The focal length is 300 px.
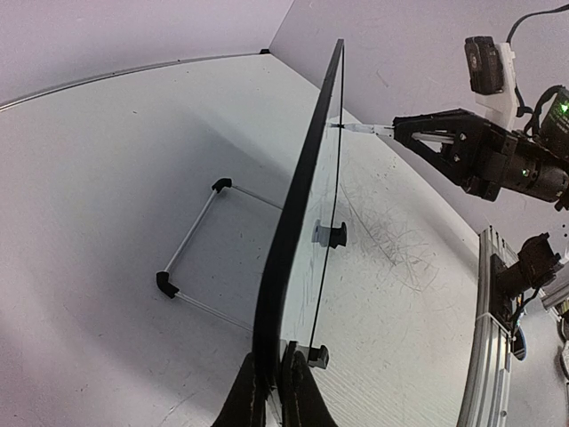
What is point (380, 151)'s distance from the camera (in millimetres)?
634

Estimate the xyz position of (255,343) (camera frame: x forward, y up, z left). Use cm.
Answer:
(7.2, -3.5, 0.5)

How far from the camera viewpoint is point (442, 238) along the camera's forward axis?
529 millimetres

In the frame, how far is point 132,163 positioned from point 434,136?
325mm

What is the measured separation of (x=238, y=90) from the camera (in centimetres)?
53.8

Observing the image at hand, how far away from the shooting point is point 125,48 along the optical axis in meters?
0.43

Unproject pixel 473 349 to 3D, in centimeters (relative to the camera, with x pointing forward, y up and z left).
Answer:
(37.6, -22.5, -31.3)

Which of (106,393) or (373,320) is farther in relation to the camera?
(373,320)

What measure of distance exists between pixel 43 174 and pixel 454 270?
2.092 ft

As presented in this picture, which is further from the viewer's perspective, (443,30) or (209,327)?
(443,30)

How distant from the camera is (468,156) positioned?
23.5cm

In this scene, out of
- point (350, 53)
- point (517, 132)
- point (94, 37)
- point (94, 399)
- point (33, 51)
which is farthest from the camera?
point (350, 53)

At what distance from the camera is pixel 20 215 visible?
0.22 meters

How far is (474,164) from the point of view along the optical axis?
23.2 cm

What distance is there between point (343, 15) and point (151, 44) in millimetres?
460

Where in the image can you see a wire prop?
(192, 245)

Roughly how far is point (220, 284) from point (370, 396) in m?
0.20

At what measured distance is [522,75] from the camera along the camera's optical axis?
457 mm
